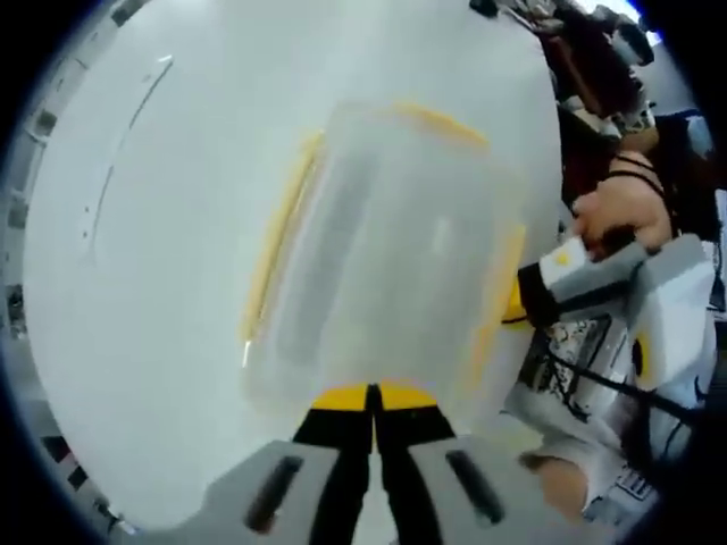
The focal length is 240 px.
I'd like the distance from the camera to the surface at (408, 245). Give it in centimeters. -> 19.4 cm
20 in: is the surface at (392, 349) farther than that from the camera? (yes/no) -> no
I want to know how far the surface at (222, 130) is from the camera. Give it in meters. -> 0.161 m
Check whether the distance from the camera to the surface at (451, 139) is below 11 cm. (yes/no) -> no
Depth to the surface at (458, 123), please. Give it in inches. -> 7.7 in
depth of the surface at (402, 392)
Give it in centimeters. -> 8.9 cm
